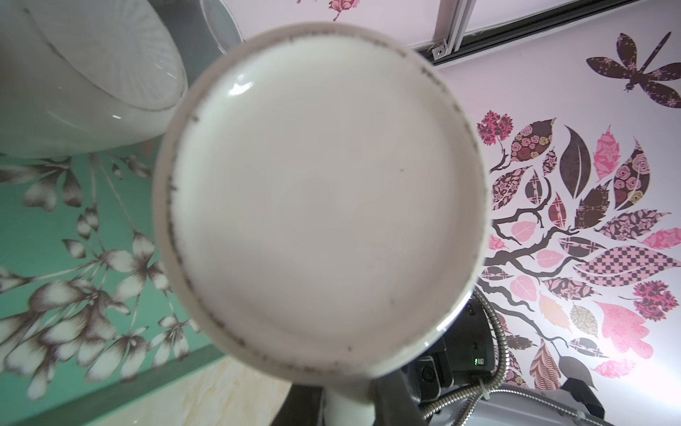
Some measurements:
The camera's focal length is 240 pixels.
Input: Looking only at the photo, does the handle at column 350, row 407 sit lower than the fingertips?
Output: yes
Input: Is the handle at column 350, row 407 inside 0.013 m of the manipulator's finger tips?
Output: no
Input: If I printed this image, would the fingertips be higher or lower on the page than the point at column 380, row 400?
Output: higher
